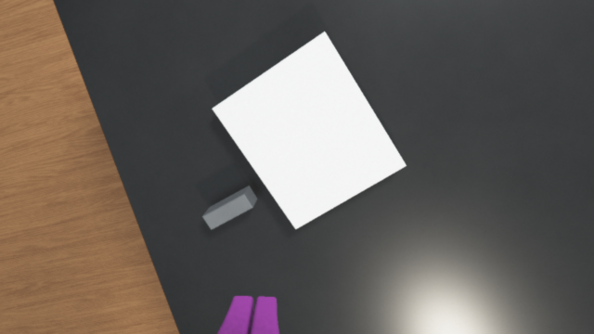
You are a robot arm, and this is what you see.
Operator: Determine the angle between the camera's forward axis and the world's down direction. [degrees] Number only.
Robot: 16
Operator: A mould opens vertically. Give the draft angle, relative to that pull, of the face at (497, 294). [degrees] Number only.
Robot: 90
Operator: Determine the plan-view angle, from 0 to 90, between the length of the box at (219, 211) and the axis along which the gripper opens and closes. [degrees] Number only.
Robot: 32
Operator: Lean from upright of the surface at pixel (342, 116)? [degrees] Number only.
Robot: 90
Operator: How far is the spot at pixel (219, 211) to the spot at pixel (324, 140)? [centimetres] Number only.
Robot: 12.9
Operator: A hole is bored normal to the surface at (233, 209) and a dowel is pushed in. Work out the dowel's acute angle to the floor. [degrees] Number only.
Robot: 90
